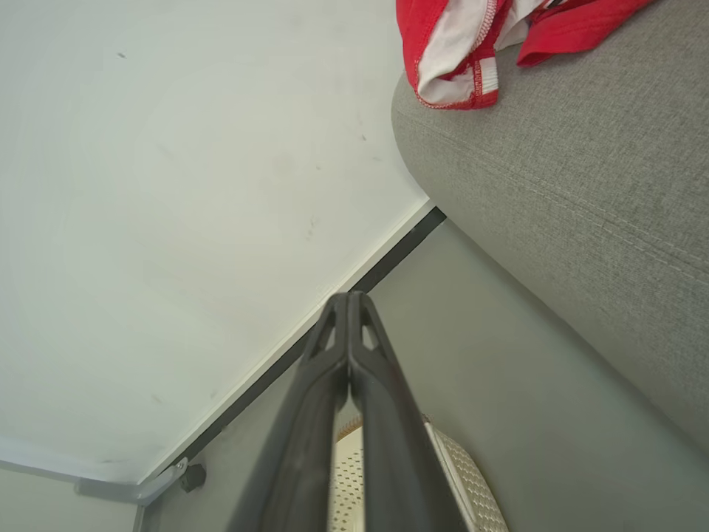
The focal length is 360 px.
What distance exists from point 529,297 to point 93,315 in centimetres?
79.5

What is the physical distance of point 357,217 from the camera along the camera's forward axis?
707 mm

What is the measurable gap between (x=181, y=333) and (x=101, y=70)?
1.592 ft

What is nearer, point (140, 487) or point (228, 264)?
point (228, 264)

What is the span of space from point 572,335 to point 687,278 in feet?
1.130

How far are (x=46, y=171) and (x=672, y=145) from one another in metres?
0.733

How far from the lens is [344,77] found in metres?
0.575

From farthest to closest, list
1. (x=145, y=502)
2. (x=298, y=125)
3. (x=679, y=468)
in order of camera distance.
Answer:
(x=145, y=502), (x=298, y=125), (x=679, y=468)

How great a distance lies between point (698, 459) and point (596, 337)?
225 mm

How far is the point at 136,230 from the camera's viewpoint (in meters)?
0.623

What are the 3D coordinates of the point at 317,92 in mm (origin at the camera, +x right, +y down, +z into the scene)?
(-58, -272, 579)

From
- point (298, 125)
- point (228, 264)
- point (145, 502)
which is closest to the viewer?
point (298, 125)

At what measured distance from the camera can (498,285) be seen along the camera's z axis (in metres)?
0.588

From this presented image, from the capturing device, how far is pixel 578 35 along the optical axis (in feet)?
0.719

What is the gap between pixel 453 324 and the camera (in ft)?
2.019

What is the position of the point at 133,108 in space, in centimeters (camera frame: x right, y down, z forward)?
(-32.1, -22.9, 53.1)

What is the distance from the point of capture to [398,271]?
78.5cm

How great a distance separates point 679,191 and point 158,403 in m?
1.002

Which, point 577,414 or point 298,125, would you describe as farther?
point 298,125

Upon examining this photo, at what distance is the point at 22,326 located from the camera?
0.663 metres

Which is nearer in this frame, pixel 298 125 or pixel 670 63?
pixel 670 63

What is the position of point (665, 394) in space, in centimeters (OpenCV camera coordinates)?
(19.7, 8.1, 20.7)

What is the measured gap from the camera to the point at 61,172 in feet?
1.804
